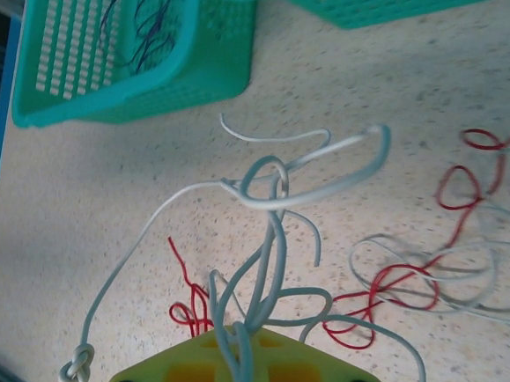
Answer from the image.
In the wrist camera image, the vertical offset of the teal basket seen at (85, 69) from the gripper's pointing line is 5 cm up.
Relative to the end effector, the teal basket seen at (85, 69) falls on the left.
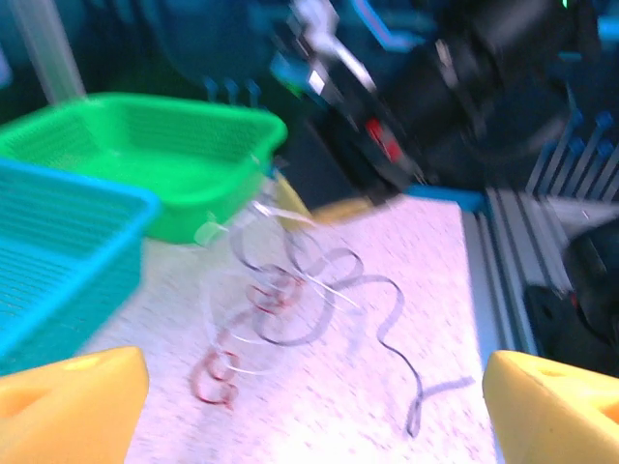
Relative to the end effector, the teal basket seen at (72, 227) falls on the left.
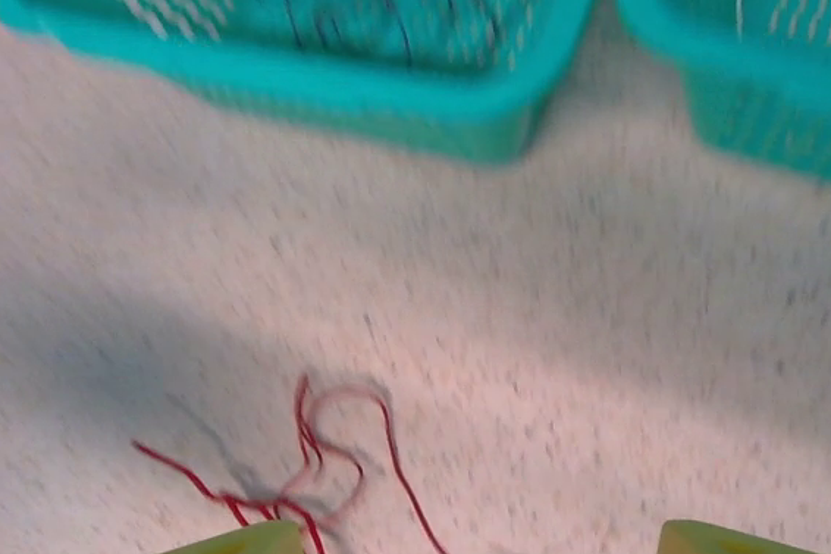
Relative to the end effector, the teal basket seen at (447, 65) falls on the left.
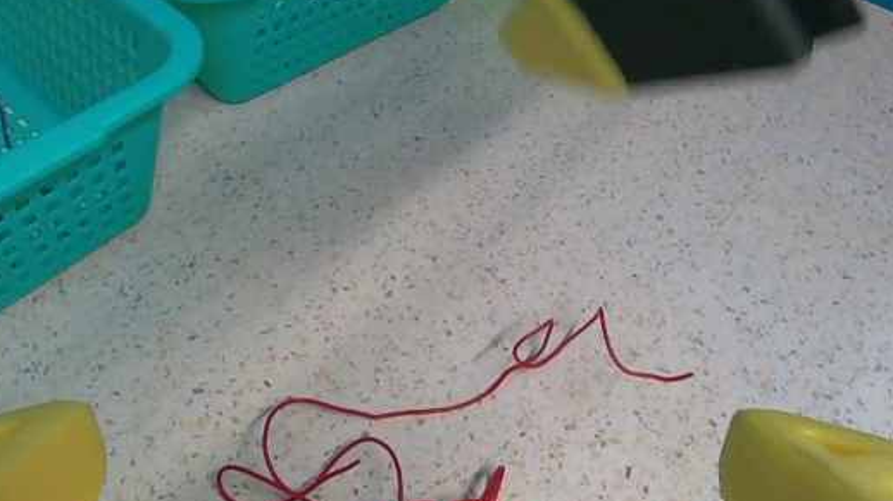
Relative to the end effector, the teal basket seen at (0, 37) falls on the left.
